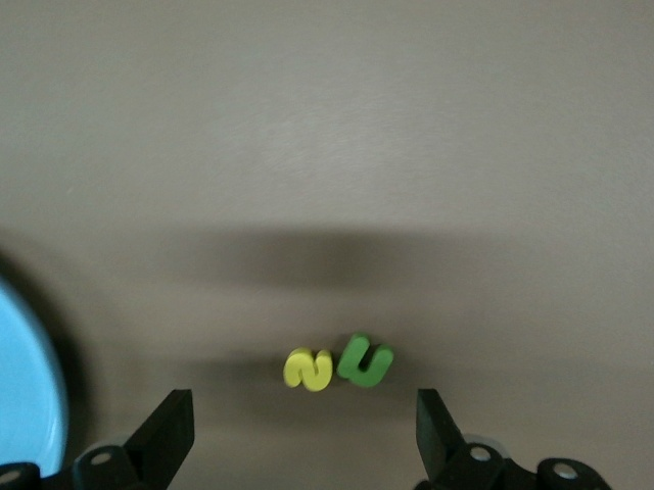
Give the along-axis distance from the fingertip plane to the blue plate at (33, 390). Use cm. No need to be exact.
4

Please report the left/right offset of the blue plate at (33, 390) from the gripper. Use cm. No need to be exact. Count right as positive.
-15

